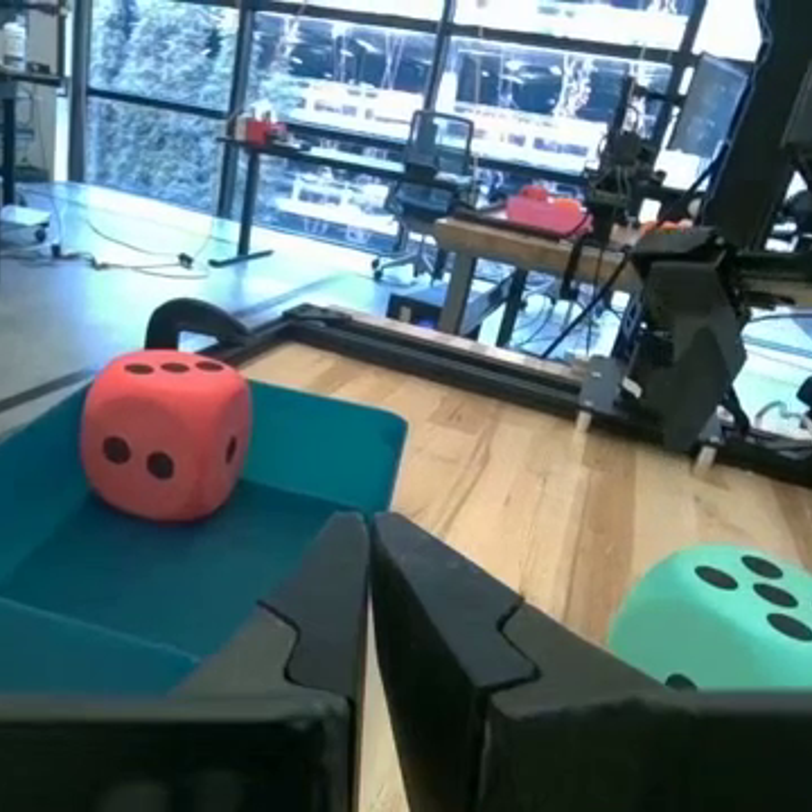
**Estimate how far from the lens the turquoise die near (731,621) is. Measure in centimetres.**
28.4

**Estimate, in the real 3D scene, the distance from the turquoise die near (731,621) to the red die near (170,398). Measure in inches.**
11.0

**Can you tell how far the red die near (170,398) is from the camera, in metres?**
0.395

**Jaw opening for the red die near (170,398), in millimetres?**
99

